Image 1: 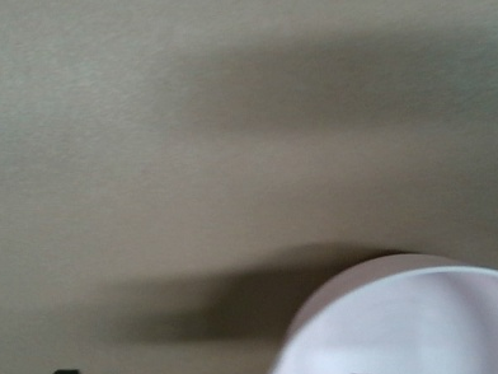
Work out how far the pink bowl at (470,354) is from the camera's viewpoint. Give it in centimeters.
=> Approximately 19.4 cm.
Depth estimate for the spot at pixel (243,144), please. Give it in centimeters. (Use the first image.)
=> Depth: 18.4 cm.
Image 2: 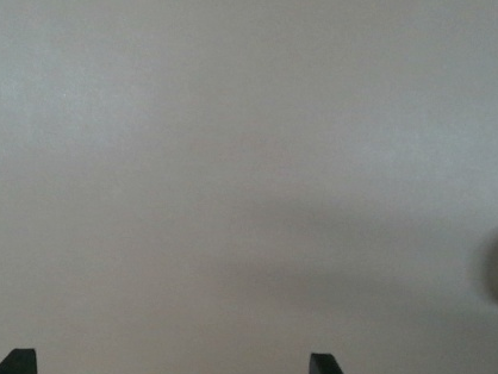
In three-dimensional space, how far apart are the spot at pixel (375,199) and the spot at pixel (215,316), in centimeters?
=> About 25.6 cm.
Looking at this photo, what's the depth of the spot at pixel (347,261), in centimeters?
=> Roughly 61.0 cm from the viewpoint.
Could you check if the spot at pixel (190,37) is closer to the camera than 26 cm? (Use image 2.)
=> No.
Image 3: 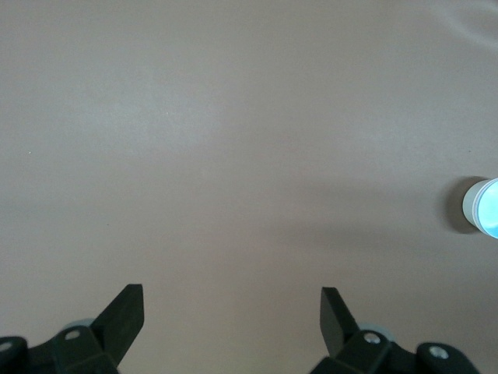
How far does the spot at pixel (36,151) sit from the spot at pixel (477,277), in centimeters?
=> It comes to 93.8 cm.
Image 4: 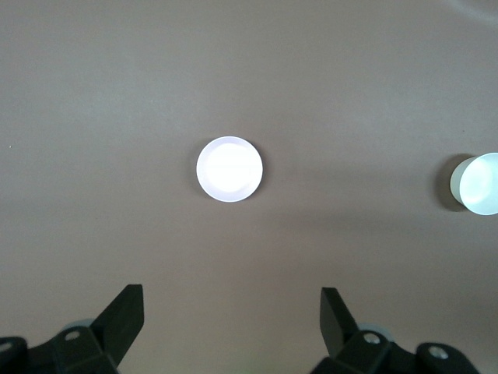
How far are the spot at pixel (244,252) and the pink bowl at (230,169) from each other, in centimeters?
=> I'd say 17.3 cm.
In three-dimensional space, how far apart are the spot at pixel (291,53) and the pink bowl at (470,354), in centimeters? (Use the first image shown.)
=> approx 13.7 cm
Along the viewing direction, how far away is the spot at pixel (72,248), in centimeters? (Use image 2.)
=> The depth is 56.4 cm.
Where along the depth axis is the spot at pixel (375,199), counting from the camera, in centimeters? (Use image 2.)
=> I'd say 61.0 cm.
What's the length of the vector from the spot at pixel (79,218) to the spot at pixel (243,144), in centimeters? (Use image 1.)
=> Just about 7.0 cm.
